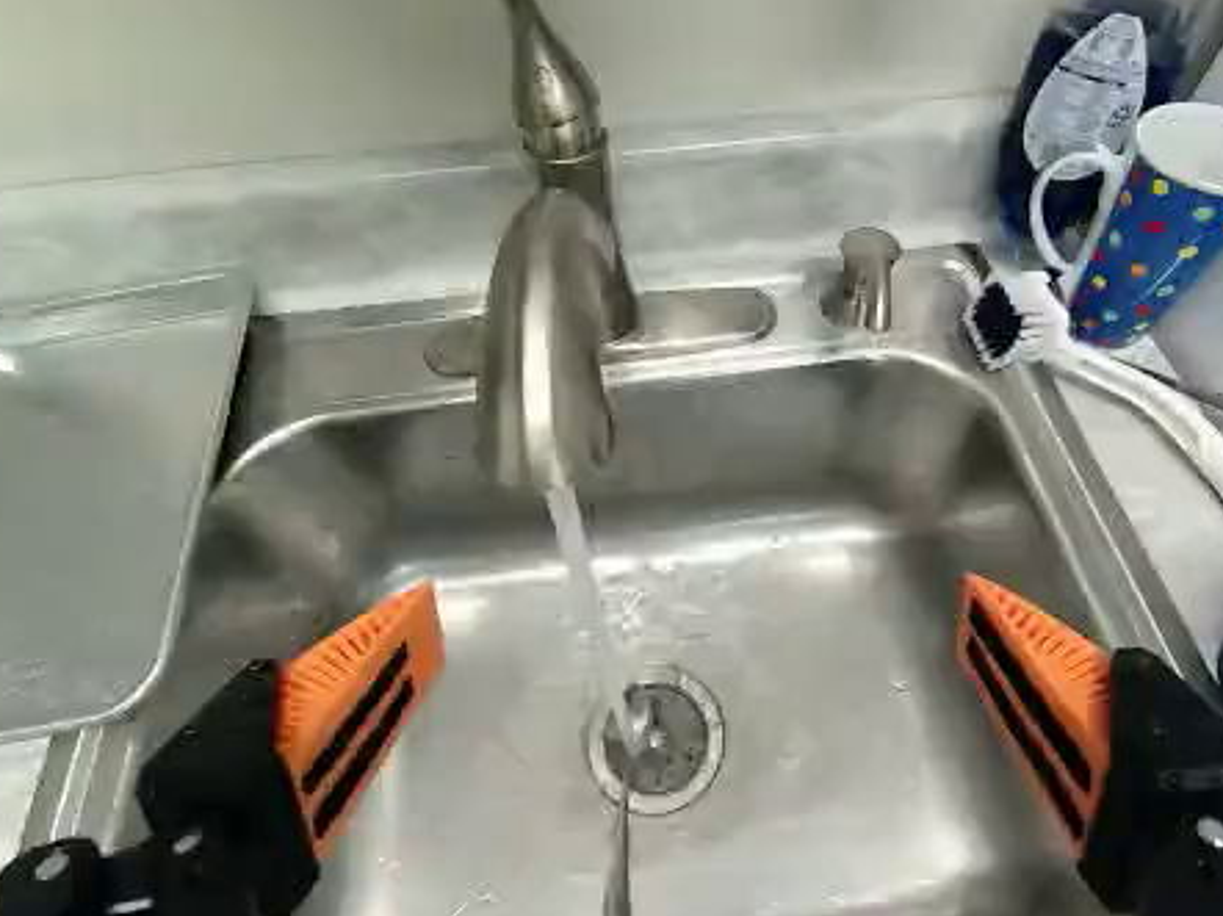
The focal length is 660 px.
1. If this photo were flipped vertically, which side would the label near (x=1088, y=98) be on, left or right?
right
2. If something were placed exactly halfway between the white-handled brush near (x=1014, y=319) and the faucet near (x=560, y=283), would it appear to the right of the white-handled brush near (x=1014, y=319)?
no
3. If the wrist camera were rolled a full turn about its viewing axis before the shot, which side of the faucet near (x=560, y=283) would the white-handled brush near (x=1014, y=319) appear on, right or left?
right
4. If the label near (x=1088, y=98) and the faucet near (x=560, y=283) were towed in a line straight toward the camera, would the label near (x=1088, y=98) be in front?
no
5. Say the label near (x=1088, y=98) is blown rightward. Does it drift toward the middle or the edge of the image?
the edge
